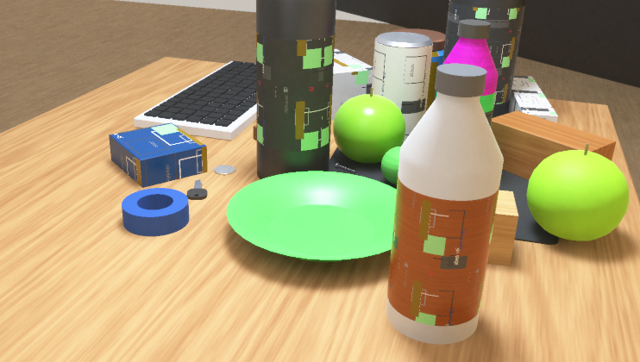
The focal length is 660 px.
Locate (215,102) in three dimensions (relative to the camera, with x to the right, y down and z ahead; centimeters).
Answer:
(-13.7, -10.3, 86.4)

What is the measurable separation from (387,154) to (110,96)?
451 millimetres

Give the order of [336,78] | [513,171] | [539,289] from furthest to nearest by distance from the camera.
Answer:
[336,78] > [513,171] > [539,289]

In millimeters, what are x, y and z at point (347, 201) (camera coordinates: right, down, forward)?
(26, 19, 627)

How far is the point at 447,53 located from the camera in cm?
81.4

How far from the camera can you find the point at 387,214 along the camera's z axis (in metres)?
0.597

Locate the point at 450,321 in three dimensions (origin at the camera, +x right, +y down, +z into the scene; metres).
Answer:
(0.087, 0.094, 0.446)

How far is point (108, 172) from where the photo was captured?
2.260 feet

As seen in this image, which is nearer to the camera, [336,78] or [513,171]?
[513,171]

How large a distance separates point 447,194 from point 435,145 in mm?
31

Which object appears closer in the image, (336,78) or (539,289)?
(539,289)

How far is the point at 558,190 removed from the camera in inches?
21.83

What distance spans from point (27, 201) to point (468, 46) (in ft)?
1.468

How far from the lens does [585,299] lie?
0.509 metres

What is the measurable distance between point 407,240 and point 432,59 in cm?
47.4

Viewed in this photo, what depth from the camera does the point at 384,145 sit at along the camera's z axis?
69.5 centimetres

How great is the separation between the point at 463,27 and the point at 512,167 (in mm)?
170

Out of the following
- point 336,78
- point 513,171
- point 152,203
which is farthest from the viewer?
point 336,78

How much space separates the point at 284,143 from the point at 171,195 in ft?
0.397

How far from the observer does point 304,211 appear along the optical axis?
61.2 cm

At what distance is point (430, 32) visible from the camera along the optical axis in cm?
89.8

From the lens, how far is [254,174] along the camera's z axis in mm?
698
